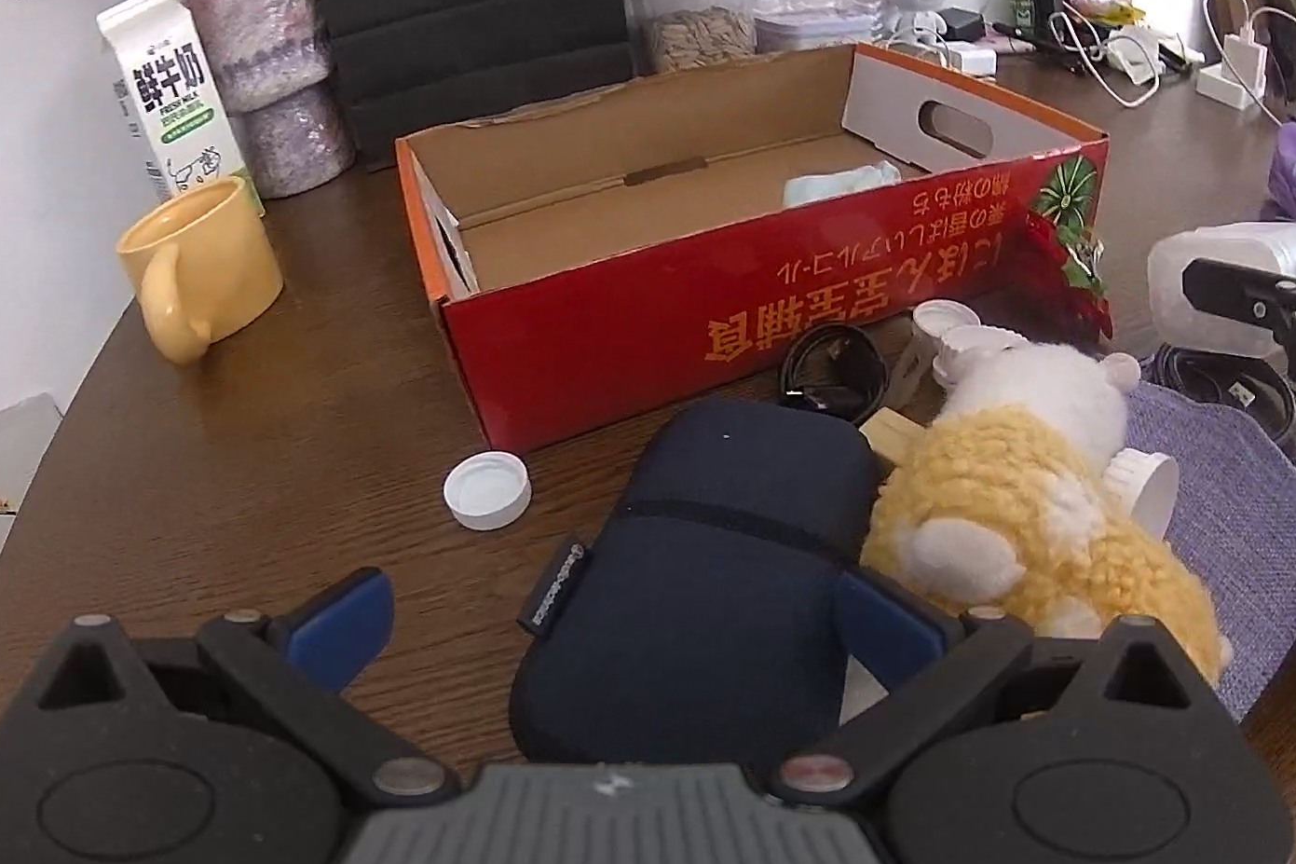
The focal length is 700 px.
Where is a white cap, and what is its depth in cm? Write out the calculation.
Pixel: (487, 492)
Endpoints: (447, 504), (528, 477)
Apparent size = √((528 − 447)² + (504 − 477)²) = 85 px
True size ≈ 3.0 cm
Distance = focal length × true size / apparent size = 700 × 3.0 / 85 = 24.7 cm
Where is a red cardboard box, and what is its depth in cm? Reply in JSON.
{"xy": [658, 201], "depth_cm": 41.6}
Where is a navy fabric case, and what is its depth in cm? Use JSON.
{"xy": [694, 643], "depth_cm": 14.1}
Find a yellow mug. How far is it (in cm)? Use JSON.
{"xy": [197, 260], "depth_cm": 34.2}
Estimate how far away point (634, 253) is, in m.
0.219
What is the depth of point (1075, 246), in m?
0.253
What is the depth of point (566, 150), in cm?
41.8
